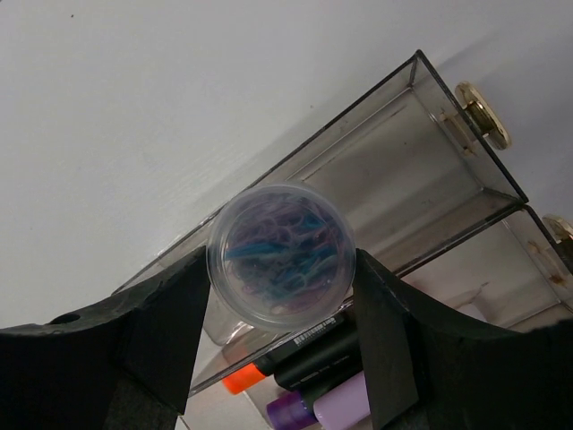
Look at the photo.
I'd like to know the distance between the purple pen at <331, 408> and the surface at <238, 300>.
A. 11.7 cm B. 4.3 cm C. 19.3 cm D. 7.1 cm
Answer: A. 11.7 cm
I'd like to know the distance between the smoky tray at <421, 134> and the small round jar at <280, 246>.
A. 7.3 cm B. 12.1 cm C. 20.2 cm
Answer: B. 12.1 cm
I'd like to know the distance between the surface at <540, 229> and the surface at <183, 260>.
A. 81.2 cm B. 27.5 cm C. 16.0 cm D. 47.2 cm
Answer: C. 16.0 cm
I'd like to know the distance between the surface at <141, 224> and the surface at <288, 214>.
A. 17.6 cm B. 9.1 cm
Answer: A. 17.6 cm
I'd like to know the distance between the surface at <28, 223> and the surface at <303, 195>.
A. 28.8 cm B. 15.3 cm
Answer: A. 28.8 cm
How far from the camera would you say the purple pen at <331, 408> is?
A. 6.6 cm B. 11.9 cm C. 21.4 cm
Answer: C. 21.4 cm
